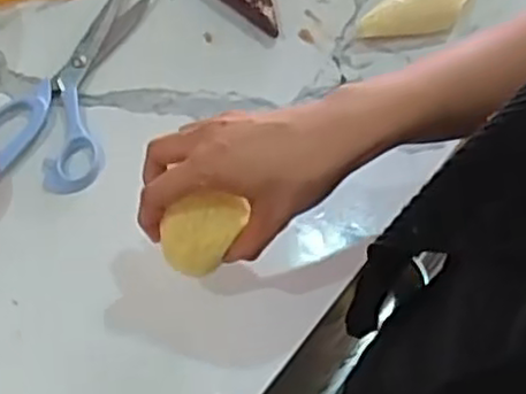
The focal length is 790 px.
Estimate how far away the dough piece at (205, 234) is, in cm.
46.5
